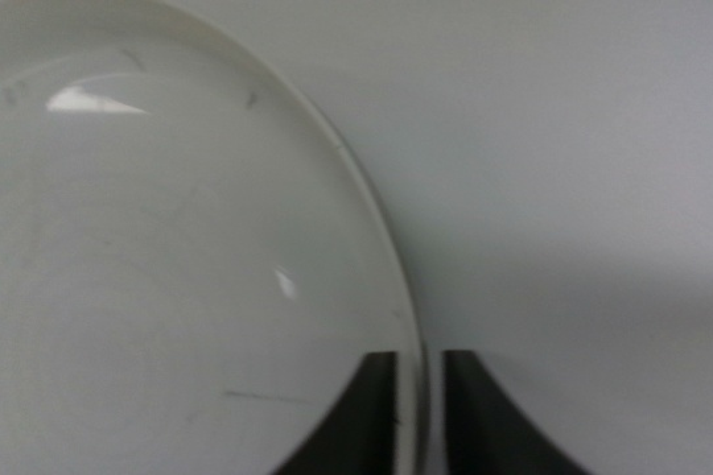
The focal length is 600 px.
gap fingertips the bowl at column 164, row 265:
0.072m
